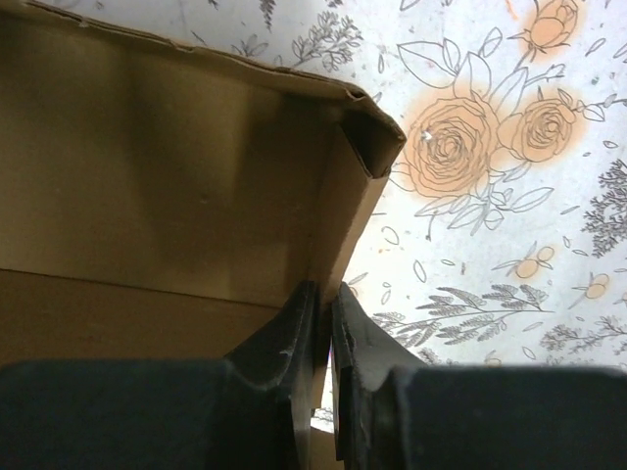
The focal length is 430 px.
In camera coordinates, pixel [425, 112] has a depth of 16.2 centimeters.
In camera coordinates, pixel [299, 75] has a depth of 14.5 centimeters.
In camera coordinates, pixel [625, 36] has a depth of 16.1 centimeters.
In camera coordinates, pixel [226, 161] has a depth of 15.2 centimeters.
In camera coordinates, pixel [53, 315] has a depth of 15.4 centimeters.
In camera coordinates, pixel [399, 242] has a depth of 18.5 centimeters.
